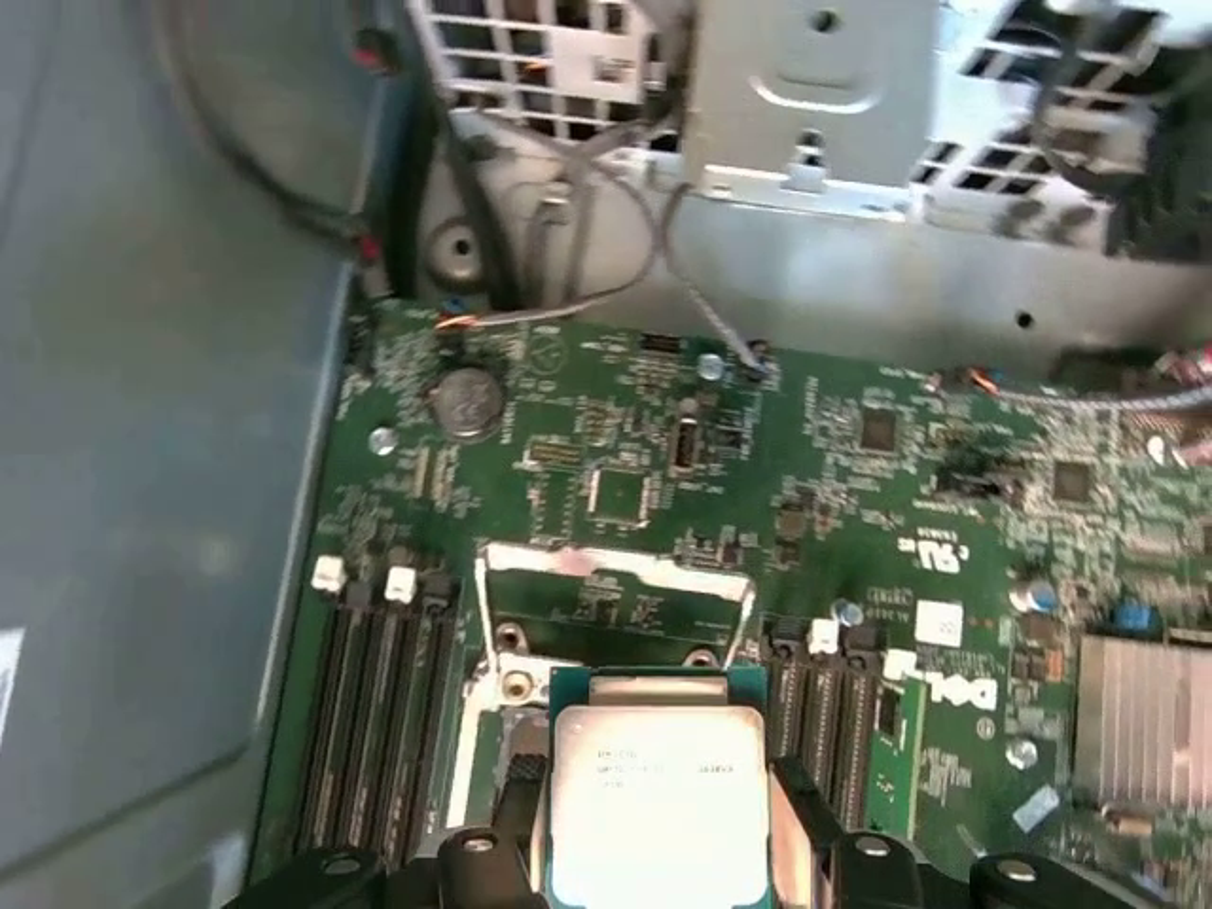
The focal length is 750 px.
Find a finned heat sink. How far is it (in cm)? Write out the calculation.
Pixel: (1146, 711)
Edges: (1141, 809), (1149, 643)
Apparent span = sqrt((1149 - 1141)**2 + (809 - 643)**2) = 166 px
Actual span ~ 4.5 cm
Distance from the camera = focal length * actual span / apparent span = 750 * 4.5 / 166 = 20.3 cm
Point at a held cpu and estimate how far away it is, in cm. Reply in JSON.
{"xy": [654, 786], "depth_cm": 14.6}
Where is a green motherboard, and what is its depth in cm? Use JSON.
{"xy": [853, 455], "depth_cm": 22.2}
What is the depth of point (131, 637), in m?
0.148
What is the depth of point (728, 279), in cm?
24.5
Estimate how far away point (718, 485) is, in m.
0.222
